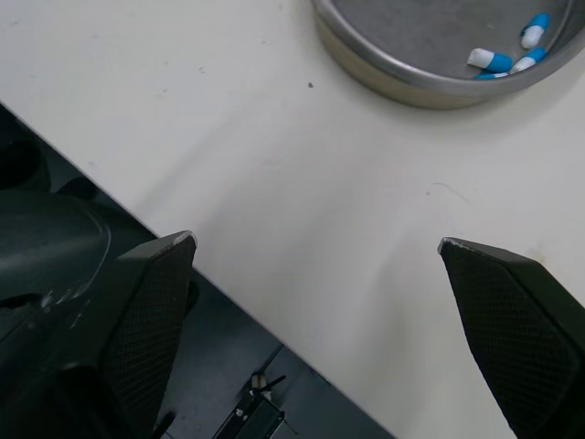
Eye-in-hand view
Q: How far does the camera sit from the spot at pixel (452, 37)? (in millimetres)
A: 163 millimetres
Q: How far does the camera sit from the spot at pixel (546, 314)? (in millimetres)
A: 62 millimetres
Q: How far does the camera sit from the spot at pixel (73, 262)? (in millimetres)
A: 268 millimetres
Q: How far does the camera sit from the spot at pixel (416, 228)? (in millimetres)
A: 139 millimetres
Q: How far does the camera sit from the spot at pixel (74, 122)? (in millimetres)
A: 140 millimetres
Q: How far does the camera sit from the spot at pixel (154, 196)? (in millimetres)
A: 136 millimetres
